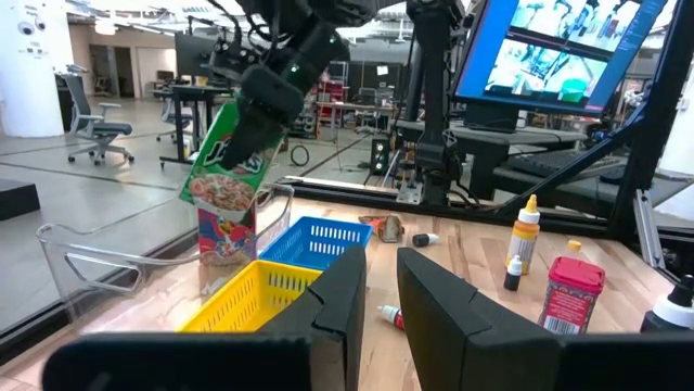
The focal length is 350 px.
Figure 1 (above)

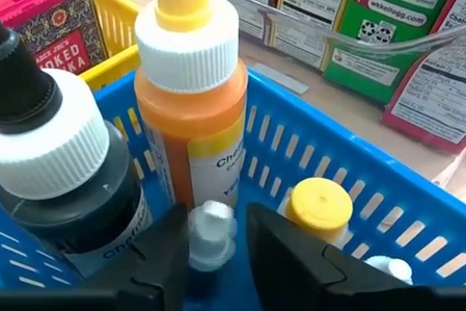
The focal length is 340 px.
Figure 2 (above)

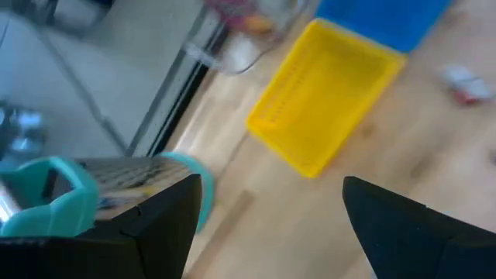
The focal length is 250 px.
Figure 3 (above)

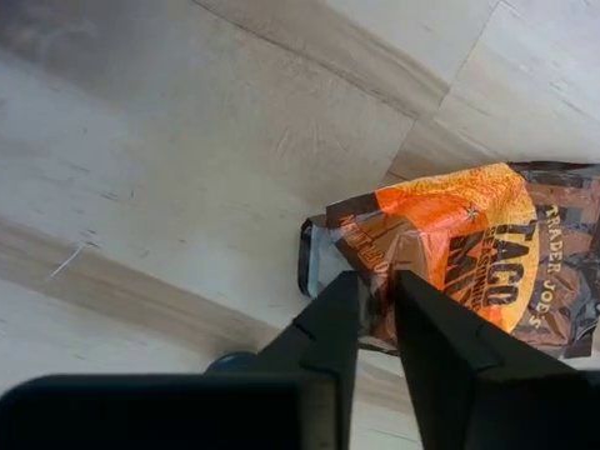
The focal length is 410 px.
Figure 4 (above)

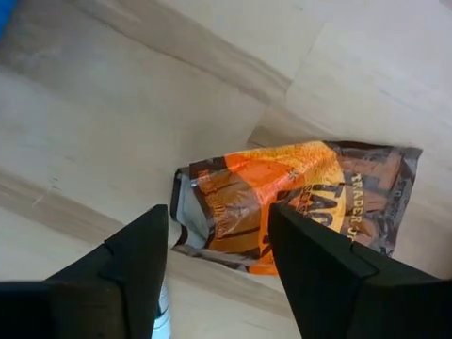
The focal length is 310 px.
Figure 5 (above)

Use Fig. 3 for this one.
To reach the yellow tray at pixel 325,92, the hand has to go right.
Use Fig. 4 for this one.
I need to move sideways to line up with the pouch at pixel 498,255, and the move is 1.5 inches to the right.
